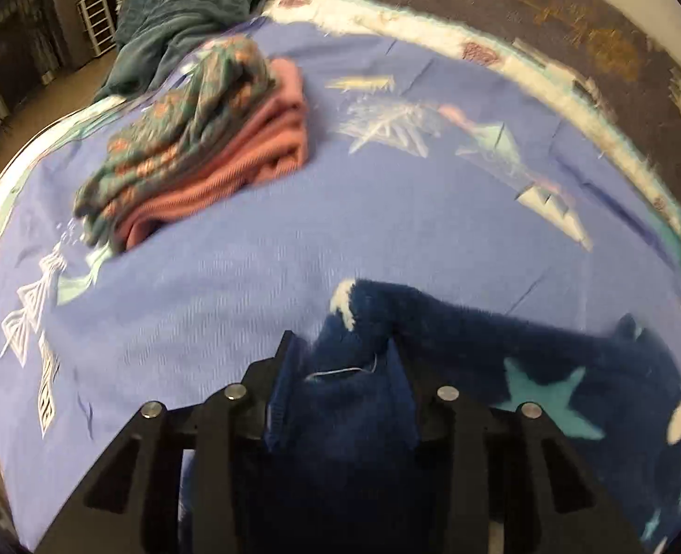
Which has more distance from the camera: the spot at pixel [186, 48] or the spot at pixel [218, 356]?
I'd go with the spot at pixel [186, 48].
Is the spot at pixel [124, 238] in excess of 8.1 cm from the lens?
yes
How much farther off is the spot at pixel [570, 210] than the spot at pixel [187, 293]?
Estimated 6.2 cm.
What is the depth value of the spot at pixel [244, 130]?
It's 17.0 cm away.
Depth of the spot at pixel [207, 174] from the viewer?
It's 18.2 cm away.
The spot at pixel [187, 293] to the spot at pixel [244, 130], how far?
I get 11.5 cm.
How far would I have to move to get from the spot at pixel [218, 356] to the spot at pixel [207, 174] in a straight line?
It's about 13.5 cm.
